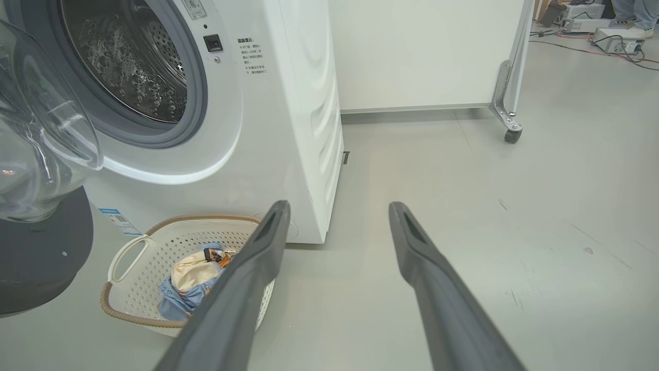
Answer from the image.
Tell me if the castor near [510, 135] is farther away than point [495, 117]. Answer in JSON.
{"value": false}
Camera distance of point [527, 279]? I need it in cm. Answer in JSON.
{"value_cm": 49.7}
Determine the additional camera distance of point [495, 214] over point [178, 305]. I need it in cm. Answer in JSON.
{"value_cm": 16.9}
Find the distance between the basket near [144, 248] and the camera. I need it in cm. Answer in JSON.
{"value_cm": 52.2}
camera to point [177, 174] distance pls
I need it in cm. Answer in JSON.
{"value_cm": 51.8}
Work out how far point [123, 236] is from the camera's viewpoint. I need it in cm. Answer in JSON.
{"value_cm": 72.6}
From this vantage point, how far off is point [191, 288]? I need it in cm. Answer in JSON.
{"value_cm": 47.9}
